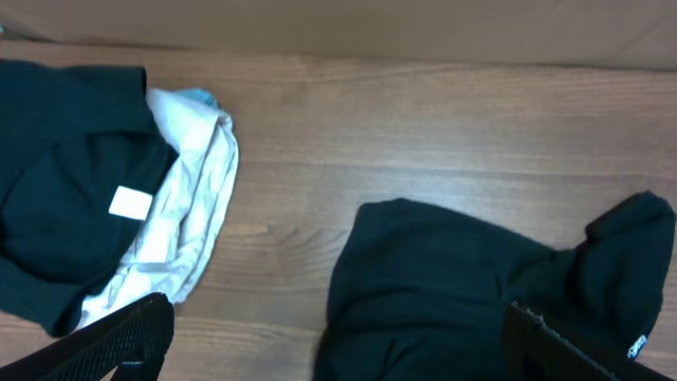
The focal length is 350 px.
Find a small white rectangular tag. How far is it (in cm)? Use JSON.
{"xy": [130, 205], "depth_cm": 34.0}
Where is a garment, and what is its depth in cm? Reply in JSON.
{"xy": [83, 146], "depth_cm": 34.3}
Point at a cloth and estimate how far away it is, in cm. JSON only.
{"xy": [434, 269], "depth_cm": 42.7}
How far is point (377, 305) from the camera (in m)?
0.415
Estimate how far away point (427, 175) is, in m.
0.464
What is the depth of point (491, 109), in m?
0.481
